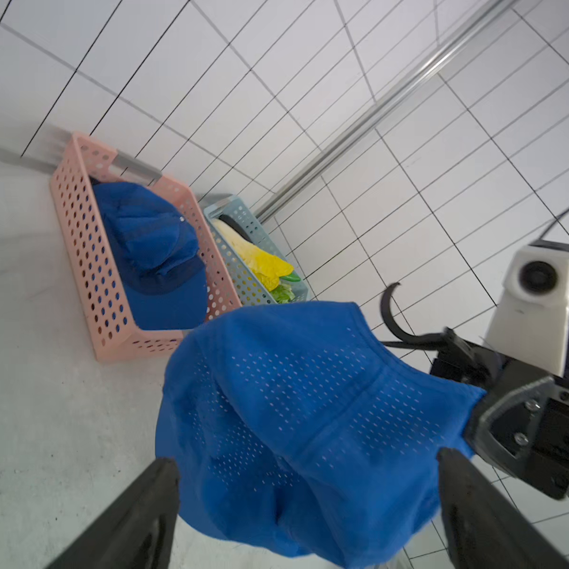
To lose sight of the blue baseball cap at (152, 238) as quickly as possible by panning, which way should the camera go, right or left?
right
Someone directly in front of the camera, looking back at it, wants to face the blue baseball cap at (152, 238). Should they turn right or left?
right
